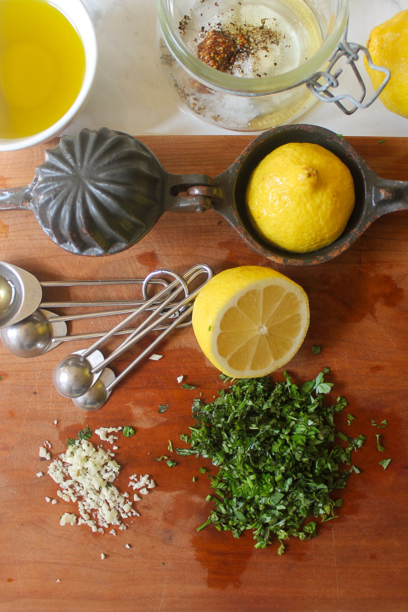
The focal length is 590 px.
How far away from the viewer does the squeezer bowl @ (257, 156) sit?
33.9cm
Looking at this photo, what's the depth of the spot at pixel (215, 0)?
34.3cm
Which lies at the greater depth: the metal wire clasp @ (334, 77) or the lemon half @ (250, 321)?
The lemon half
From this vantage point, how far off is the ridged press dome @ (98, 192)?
30.7cm
